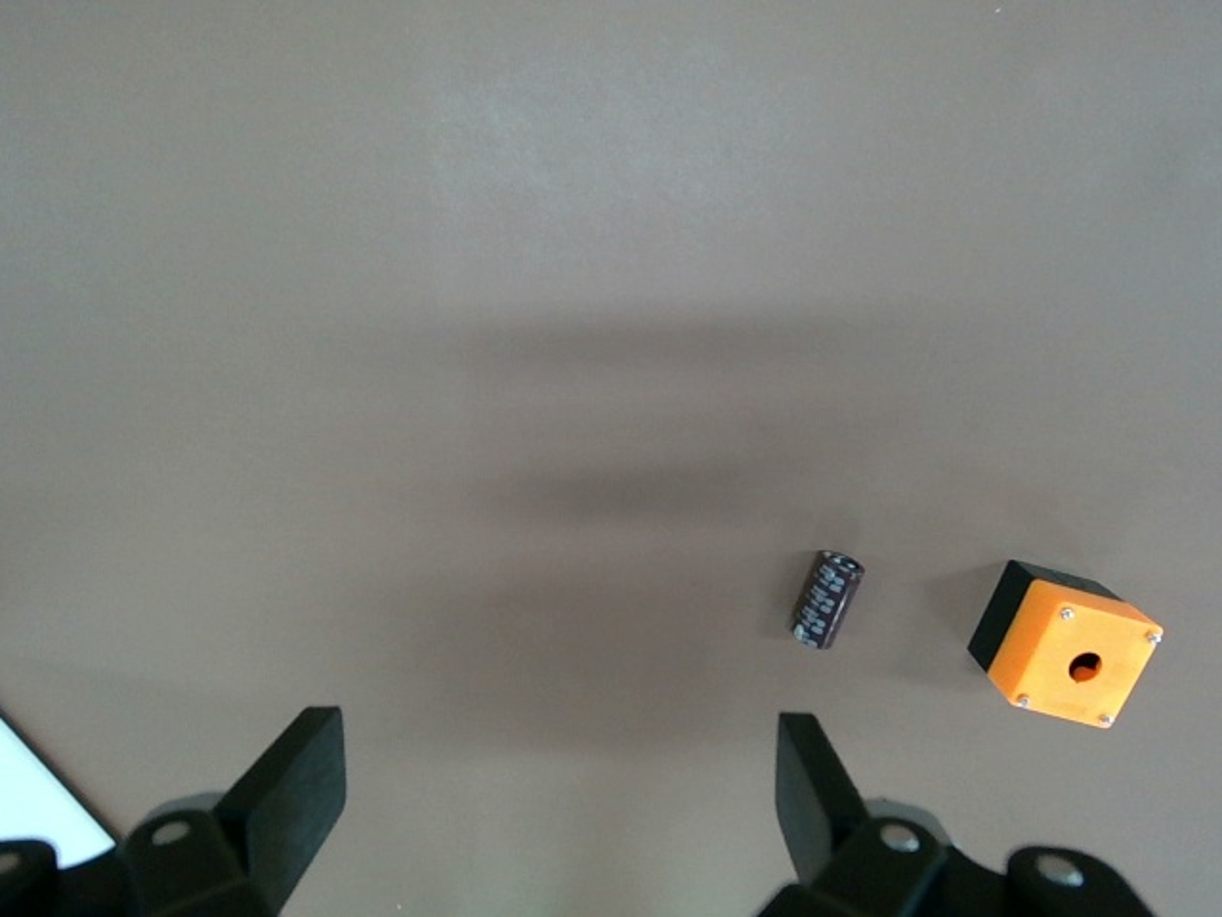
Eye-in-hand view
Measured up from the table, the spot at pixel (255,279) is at 0.0 centimetres.
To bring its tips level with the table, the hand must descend 32.6 centimetres.
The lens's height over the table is 46.5 centimetres.
